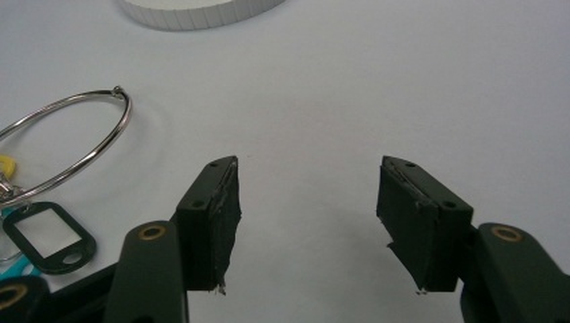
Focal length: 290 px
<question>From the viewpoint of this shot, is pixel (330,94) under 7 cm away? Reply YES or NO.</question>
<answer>NO</answer>
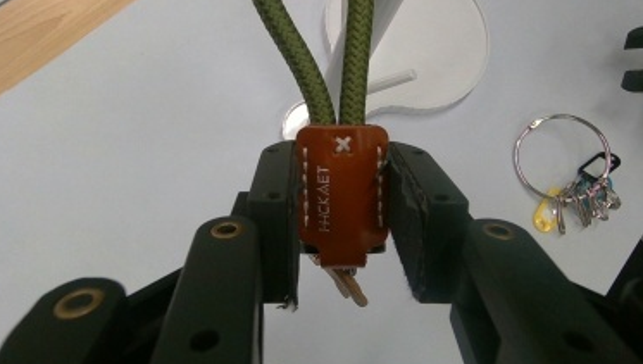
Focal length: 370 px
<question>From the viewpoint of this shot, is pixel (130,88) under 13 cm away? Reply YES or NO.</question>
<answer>NO</answer>
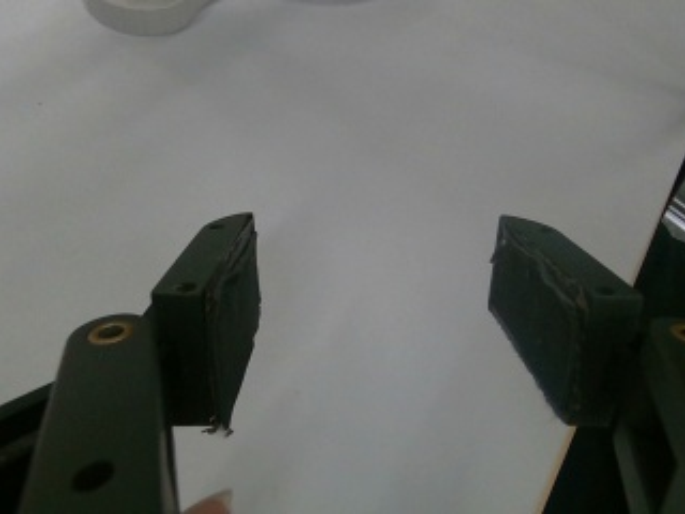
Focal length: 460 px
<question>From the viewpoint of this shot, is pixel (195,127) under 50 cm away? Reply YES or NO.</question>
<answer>YES</answer>
